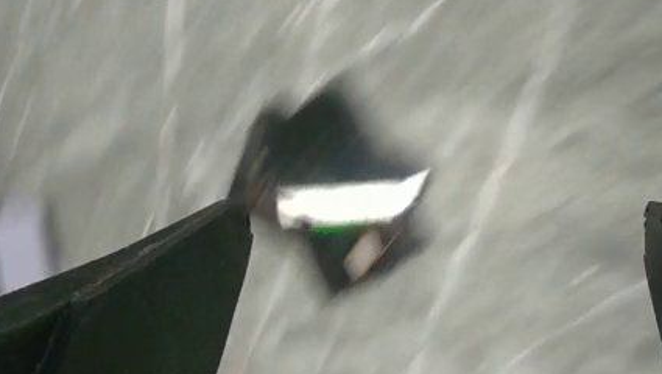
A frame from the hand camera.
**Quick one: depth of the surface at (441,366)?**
284 millimeters

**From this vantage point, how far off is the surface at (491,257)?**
274 millimeters

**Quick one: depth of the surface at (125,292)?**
107 millimeters

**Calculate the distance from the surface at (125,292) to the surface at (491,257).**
192 millimeters

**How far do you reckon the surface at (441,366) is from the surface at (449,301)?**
27 millimeters

